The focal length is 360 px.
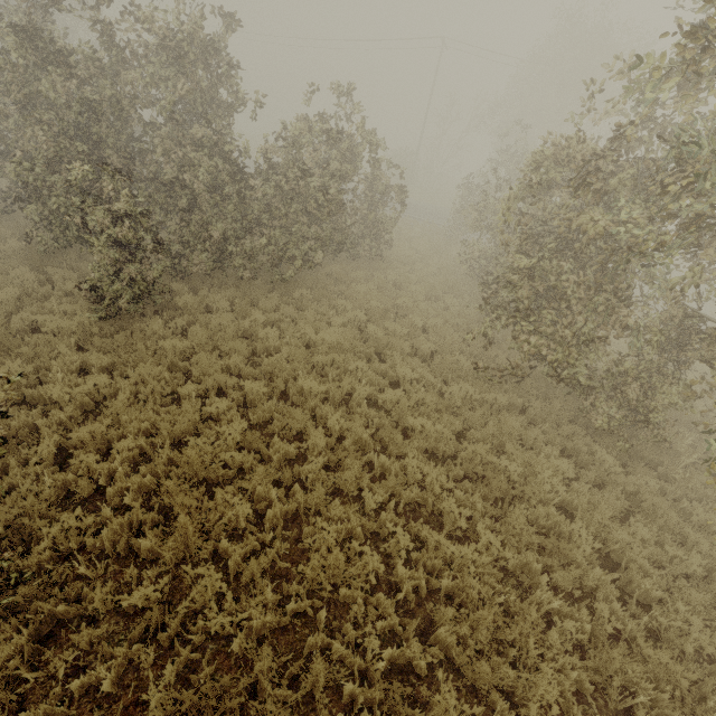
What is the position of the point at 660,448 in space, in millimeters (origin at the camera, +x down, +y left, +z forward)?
(1877, -6307, 7461)

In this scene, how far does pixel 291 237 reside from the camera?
37.0 ft

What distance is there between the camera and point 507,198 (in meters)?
7.55

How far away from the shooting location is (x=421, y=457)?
661 cm

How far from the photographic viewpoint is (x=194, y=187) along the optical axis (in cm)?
929

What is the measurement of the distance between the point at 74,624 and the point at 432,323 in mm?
9903

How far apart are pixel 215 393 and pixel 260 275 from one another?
5.78m

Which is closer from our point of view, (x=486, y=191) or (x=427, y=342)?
(x=427, y=342)

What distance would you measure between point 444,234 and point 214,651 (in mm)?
20879

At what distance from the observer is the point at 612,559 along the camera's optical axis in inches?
227

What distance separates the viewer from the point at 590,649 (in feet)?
15.2

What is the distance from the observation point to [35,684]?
11.5 ft

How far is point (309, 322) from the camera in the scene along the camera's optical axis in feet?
31.2

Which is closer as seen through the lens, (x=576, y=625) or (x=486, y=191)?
(x=576, y=625)

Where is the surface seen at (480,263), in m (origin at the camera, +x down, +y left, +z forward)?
(-3.69, -4.79, 13.98)

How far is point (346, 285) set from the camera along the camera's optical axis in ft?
41.6

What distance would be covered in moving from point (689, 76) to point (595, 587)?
682cm

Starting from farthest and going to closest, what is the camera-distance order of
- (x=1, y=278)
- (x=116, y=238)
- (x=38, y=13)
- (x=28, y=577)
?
(x=38, y=13), (x=1, y=278), (x=116, y=238), (x=28, y=577)

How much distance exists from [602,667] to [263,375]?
721 cm

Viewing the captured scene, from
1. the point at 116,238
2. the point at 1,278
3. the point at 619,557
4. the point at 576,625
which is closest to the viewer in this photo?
the point at 576,625

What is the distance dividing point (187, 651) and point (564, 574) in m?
4.96

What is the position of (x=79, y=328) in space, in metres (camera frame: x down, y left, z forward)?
(-0.64, 6.03, 7.77)

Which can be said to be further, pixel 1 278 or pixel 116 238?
pixel 1 278
